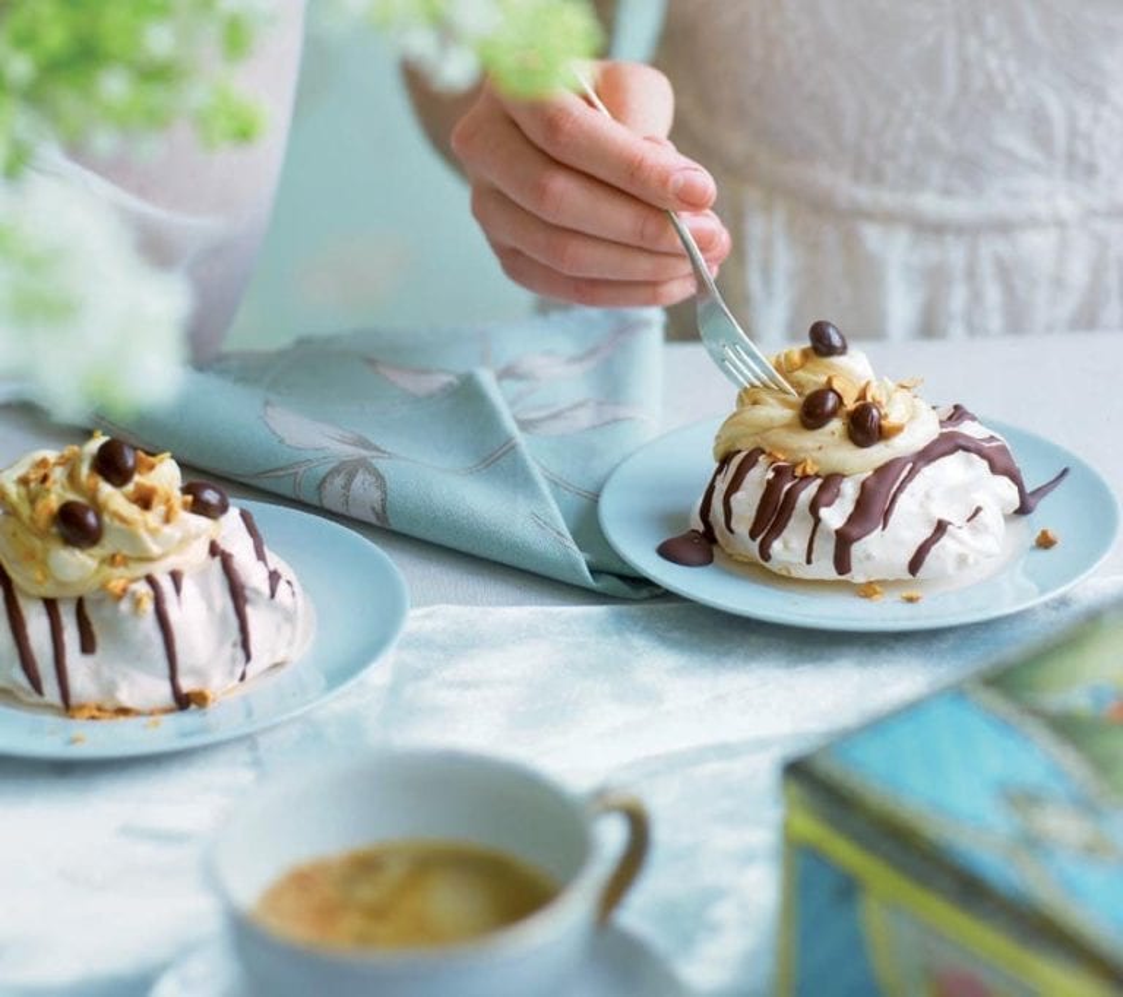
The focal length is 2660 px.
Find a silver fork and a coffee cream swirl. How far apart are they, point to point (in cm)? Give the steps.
Silver fork: pixel (714, 309), depth ≈ 97.6 cm
Coffee cream swirl: pixel (831, 437), depth ≈ 88.1 cm
Gap across the image ≈ 5.9 cm
Depth gap = 97.6 - 88.1 = 9.5 cm
Total distance = √(gap across the image² + depth gap²) = √(5.9² + 9.5²) = 11.2 cm
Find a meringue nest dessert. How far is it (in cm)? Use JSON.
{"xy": [853, 477], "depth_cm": 87.6}
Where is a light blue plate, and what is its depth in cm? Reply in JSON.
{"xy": [837, 604], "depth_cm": 86.3}
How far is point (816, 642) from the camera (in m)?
0.86
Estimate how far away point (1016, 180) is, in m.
1.23
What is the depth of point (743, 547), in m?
0.89
